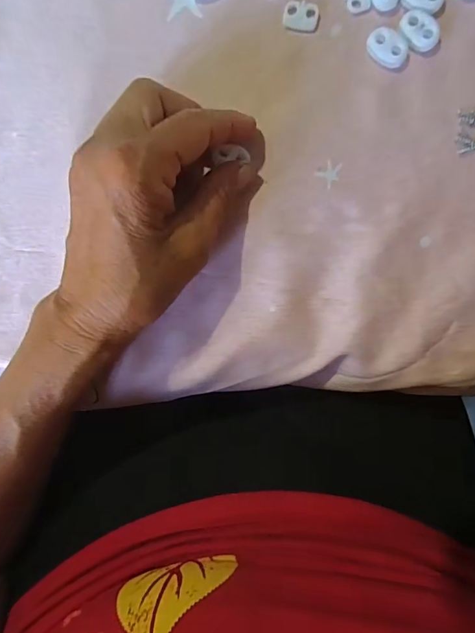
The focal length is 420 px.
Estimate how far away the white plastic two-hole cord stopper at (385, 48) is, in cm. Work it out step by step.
Endpoints: (388, 27), (388, 70)
Real size ≈ 2.3 cm
Size in pixels = 70 - 27 = 43 px
Depth = focal length · real size / size in pixels = 420 · 2.3 / 43 = 22.5 cm
